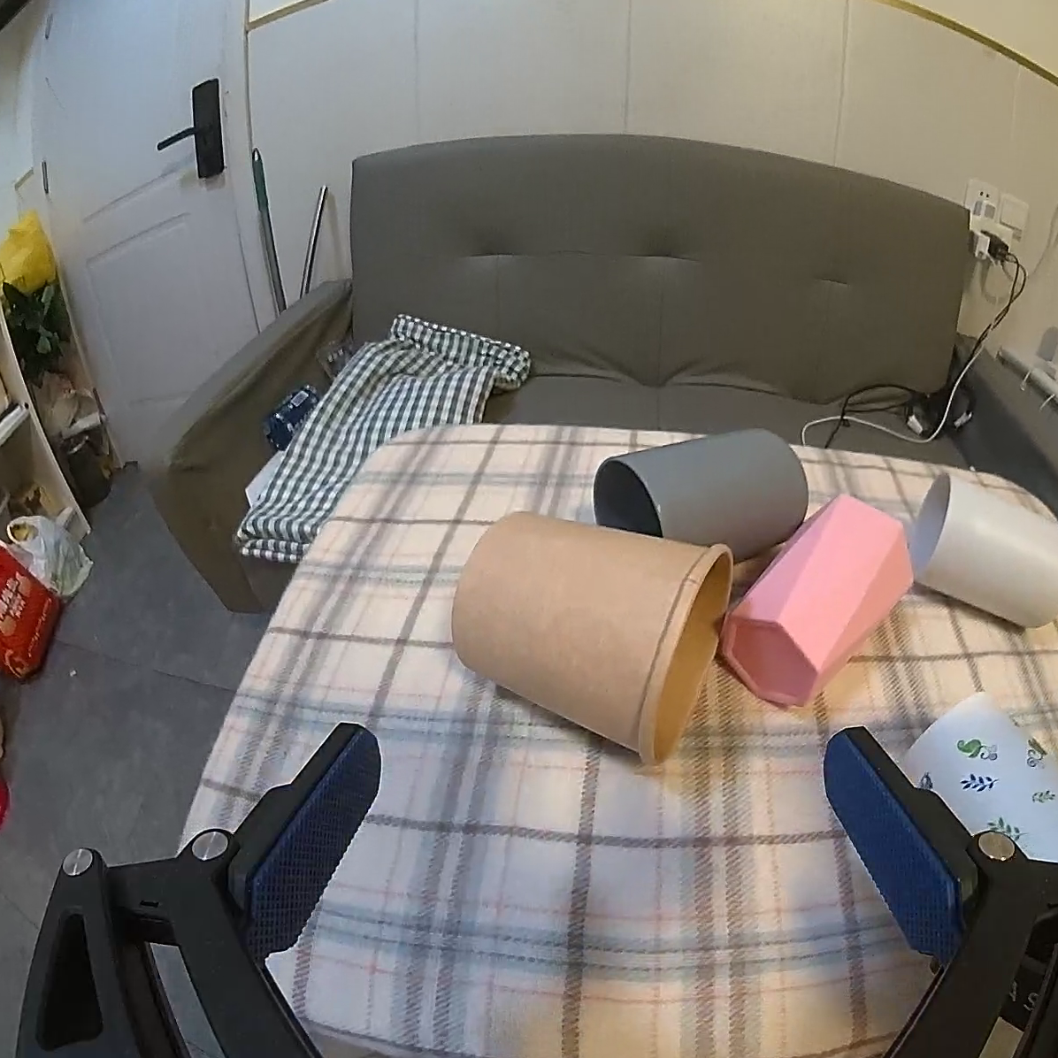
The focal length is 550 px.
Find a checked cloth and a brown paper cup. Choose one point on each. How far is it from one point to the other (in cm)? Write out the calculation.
Checked cloth: pixel (533, 906), depth: about 17.0 cm
Brown paper cup: pixel (593, 623), depth: about 17.5 cm
Gap across the image: about 10.6 cm
Depth gap = 17.5 - 17.0 = 0.5 cm
Distance = sqrt(gap across the image^2 + depth gap^2) = sqrt(10.6^2 + 0.5^2) = 10.6 cm
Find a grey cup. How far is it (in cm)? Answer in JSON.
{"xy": [735, 491], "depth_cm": 25.5}
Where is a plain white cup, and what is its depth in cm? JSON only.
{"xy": [981, 550], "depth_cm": 24.9}
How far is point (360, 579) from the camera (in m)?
0.283
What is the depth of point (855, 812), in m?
0.090
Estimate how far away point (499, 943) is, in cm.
15.9
